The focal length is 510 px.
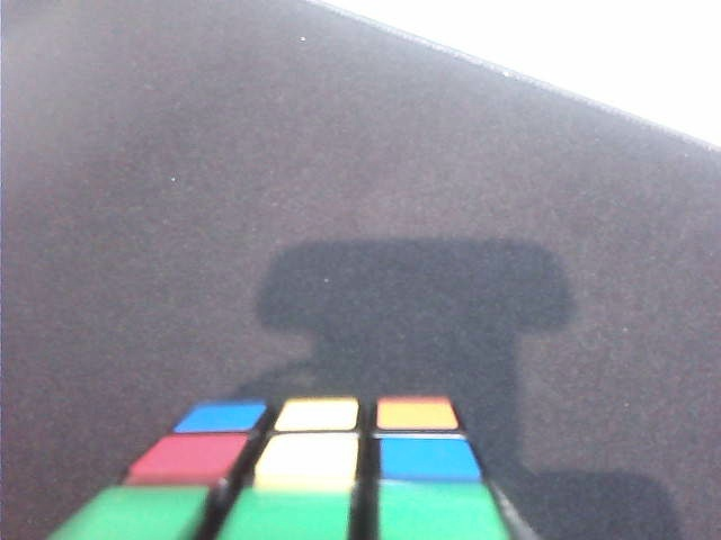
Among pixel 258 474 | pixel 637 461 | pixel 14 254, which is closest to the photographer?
pixel 258 474

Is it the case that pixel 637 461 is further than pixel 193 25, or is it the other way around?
pixel 193 25

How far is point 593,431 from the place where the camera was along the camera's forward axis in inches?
5.05

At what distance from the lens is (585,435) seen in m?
0.128

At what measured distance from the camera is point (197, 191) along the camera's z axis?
15.4 cm

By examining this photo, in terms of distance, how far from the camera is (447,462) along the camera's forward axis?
79mm

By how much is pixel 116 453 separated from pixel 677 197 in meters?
0.167

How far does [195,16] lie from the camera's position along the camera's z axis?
170 millimetres

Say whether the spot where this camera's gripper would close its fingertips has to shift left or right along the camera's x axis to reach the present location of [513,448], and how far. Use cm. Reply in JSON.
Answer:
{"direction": "right", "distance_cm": 4.6}

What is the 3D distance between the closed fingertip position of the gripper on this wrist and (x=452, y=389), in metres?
0.049

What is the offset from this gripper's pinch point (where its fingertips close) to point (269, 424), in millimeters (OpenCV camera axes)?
(-10, -7, 3)

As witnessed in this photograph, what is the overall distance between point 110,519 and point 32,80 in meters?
0.155

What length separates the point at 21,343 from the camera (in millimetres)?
148

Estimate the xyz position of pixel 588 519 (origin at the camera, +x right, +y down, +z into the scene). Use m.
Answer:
(0.053, 0.060, 0.124)

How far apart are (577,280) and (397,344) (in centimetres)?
5.1

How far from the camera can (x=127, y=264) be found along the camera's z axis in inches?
5.92

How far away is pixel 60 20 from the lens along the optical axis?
0.175 m

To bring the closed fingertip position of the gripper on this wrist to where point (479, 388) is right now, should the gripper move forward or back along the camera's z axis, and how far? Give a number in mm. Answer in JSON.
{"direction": "forward", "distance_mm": 37}

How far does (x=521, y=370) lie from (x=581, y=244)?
0.038 m

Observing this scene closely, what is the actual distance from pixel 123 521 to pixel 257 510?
0.021 m

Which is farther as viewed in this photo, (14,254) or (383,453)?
(14,254)

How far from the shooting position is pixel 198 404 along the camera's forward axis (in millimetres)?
138

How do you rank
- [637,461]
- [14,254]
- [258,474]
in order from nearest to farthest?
[258,474] < [637,461] < [14,254]

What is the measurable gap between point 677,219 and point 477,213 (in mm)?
53

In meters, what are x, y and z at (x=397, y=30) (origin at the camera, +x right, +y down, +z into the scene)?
(0.010, -0.075, 0.163)

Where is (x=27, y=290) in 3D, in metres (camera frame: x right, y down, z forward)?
(-0.100, 0.007, 0.151)
